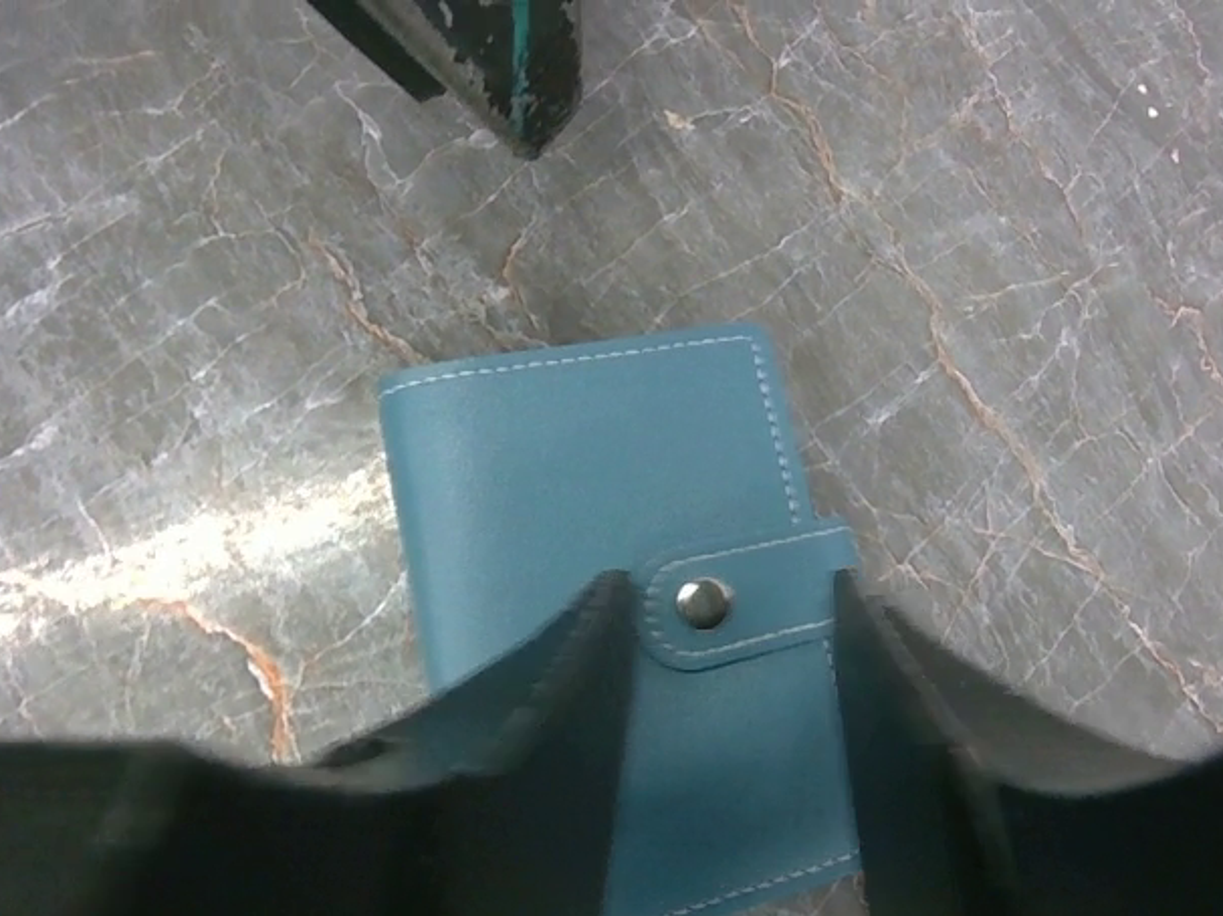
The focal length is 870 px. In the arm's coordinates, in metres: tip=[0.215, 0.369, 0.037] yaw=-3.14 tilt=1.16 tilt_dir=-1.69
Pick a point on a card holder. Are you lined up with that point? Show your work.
Card holder: pixel (592, 459)
Where the gripper would land if lowered vertically: (727, 590)
Offset right in the picture ≈ -0.024 m
Offset up in the picture ≈ 0.023 m
Picture right, in the arm's axes = (cos(yaw), sin(yaw)) = (cos(-3.14), sin(-3.14)) = (-1.000, -0.002)
Picture up, in the arm's axes = (-sin(yaw), cos(yaw)) = (0.002, -1.000)
Move = offset right · picture right + offset up · picture up = -0.024 · (-1.000, -0.002) + 0.023 · (0.002, -1.000) = (0.024, -0.023) m
Goal = tip + move = (0.215, 0.369) + (0.024, -0.023) = (0.239, 0.346) m
Length of the move = √(0.024² + (-0.023)²) = 0.033 m
Lined up (within 0.02 m)? 0.033 ≥ 0.02, so no
